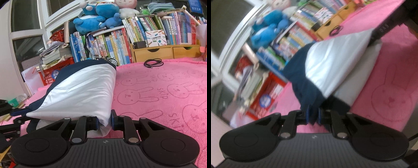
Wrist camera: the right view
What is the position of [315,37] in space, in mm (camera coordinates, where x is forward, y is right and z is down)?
(586, 8, -303)

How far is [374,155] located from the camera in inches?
1.36

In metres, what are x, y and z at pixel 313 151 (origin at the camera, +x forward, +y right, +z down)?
(0.046, 0.000, 0.039)

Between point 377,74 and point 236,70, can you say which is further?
point 236,70

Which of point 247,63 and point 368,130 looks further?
point 247,63

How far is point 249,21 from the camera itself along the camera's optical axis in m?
0.40

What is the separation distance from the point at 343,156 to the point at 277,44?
24.77 inches

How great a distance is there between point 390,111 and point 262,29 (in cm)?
70.0

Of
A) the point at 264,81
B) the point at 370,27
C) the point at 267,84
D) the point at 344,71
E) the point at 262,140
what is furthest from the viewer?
the point at 267,84

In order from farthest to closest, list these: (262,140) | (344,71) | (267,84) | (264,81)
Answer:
(267,84)
(264,81)
(344,71)
(262,140)

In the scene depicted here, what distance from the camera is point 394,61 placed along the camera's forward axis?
145 millimetres

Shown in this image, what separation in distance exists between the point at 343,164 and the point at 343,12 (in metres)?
0.80

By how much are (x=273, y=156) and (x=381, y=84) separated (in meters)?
0.19

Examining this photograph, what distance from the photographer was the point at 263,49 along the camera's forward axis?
19.56 inches

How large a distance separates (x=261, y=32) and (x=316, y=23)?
1.227 ft

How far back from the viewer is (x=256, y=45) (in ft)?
1.62

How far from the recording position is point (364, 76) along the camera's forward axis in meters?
0.17

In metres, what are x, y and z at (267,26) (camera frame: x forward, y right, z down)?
(0.497, -0.304, -0.372)

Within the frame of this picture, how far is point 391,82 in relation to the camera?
134 millimetres

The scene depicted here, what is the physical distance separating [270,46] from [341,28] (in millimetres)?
456

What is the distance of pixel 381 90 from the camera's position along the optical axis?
142mm

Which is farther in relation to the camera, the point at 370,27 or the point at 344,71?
the point at 370,27

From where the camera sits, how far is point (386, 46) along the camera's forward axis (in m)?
0.18
